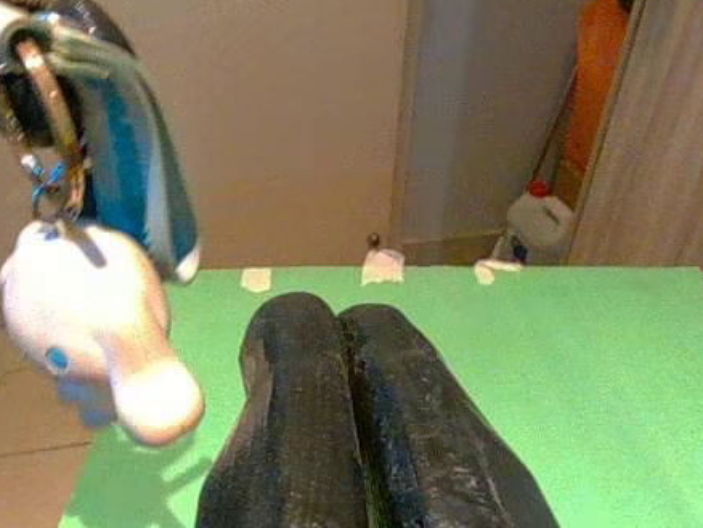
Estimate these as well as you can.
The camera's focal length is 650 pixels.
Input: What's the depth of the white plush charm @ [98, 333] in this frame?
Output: 11.2 cm
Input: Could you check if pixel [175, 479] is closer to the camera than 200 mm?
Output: No
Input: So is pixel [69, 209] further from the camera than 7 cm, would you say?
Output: Yes
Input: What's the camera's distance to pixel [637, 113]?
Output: 102.0 cm
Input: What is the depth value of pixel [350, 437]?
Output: 6.8 cm
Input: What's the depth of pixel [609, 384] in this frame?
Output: 58.5 cm
